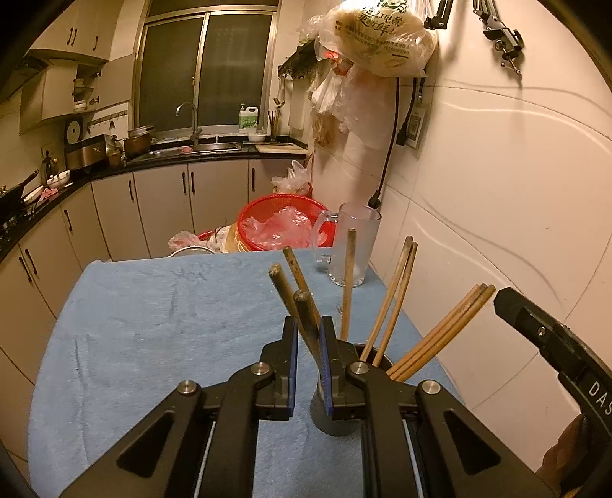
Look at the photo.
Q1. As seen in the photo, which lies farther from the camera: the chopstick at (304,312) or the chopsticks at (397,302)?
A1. the chopsticks

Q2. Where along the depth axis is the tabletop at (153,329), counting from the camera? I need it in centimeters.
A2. around 31.2 cm

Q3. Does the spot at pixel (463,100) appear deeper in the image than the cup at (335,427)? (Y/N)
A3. Y

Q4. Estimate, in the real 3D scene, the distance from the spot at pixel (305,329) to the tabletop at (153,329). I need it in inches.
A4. around 12.6 in

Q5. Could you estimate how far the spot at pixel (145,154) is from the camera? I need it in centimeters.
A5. around 126.4 cm

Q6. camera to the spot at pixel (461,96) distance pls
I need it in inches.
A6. around 11.8 in

